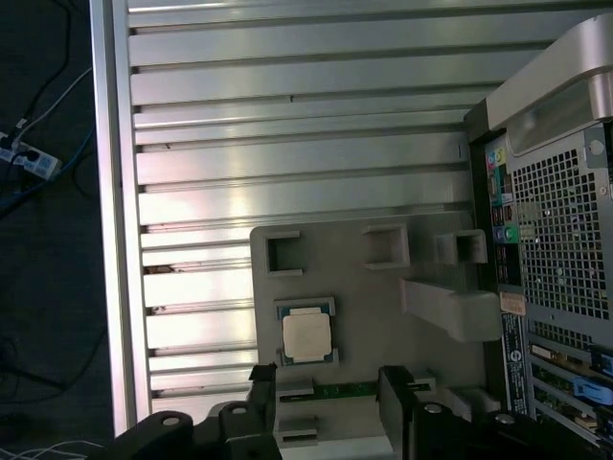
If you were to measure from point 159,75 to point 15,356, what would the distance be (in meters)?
1.22

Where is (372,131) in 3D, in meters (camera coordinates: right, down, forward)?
(0.066, -0.103, 0.377)

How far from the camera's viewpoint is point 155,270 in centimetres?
37.0

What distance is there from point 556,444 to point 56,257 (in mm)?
1374

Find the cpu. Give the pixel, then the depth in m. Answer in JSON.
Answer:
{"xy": [307, 336], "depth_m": 0.345}

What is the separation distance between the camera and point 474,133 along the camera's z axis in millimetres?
349

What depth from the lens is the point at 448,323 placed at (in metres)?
0.24

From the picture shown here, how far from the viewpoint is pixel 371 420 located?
1.180 feet

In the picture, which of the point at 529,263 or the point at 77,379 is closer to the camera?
the point at 529,263

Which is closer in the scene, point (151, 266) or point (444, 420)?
point (444, 420)

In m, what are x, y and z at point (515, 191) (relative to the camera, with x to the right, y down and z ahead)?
(0.176, -0.037, 0.317)

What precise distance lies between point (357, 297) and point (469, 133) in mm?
189

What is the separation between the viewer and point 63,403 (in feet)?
3.82

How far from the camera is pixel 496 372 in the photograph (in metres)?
0.36

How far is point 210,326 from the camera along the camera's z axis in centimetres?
36.5

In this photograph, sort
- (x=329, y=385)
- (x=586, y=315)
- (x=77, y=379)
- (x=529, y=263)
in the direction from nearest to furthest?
(x=586, y=315)
(x=529, y=263)
(x=329, y=385)
(x=77, y=379)

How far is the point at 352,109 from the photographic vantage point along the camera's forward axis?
0.38 meters

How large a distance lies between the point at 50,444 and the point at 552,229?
4.827 ft
